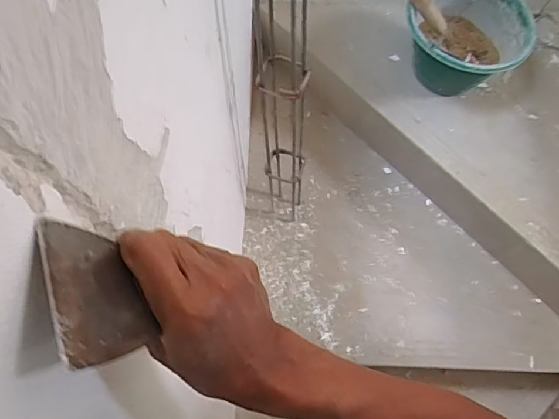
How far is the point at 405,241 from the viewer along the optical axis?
3.755ft

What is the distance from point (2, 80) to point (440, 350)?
1099 mm

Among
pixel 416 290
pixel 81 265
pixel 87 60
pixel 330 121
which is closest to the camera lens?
pixel 81 265

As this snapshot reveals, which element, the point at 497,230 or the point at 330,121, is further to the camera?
the point at 330,121

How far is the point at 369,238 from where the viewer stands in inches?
45.48

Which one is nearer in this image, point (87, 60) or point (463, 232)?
point (87, 60)

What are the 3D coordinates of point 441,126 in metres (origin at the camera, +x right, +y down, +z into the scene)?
(0.373, -0.192, 1.036)

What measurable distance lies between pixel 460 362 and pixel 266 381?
922 millimetres

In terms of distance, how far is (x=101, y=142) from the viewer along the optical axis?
0.290m

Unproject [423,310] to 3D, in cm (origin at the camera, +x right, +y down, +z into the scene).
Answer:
(34.3, 23.9, 109.6)

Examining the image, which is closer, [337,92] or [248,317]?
[248,317]

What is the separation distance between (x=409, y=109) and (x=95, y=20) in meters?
0.904

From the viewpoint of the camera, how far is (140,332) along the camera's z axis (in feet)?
0.808

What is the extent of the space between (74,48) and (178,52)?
1.758 feet

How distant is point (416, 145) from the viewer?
103.6 centimetres

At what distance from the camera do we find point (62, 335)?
20.1 cm

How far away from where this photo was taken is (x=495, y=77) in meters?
1.048

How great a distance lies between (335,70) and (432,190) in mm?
384

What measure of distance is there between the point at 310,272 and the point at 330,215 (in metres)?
0.154

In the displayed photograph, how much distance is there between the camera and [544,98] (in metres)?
1.047

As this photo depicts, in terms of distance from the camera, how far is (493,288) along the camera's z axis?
109.1cm

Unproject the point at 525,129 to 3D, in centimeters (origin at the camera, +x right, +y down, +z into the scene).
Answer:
(56.6, -18.5, 103.2)

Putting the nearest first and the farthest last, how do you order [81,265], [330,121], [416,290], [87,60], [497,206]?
1. [81,265]
2. [87,60]
3. [497,206]
4. [416,290]
5. [330,121]
